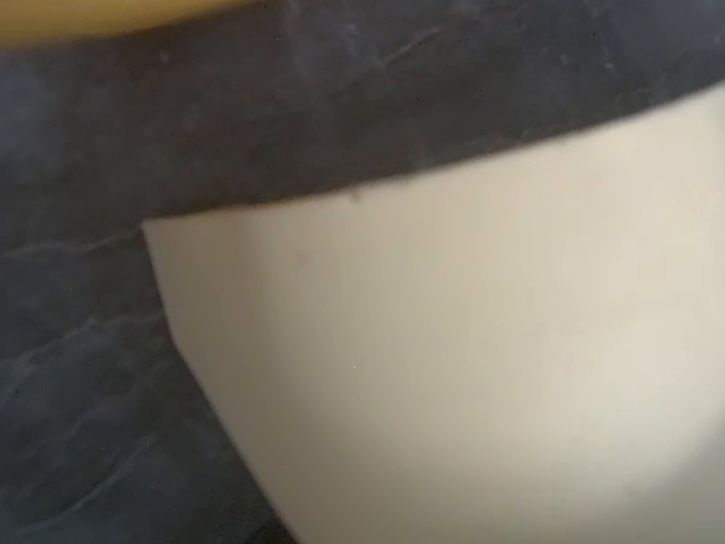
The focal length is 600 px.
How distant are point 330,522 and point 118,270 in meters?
0.045

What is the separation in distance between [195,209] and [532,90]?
59mm

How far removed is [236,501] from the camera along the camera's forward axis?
4.18 inches

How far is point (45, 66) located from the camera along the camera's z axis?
0.092 meters

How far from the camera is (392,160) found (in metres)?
0.103

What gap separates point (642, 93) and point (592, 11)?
0.019 metres

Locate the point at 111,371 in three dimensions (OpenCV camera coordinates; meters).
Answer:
(-0.032, 0.012, 0.100)

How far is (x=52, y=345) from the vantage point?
0.320 feet

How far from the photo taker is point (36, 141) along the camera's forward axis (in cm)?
9.3

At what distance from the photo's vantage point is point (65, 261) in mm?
96

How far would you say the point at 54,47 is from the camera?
9.2 cm

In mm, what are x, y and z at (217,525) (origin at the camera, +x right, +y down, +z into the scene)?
(-20, 35, 106)

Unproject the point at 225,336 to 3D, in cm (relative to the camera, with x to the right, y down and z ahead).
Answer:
(-1.8, 0.8, 9.7)

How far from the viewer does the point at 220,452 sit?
10.5 cm

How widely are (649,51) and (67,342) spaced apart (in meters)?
0.109

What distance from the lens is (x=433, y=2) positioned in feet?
0.330

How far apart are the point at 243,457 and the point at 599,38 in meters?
0.093
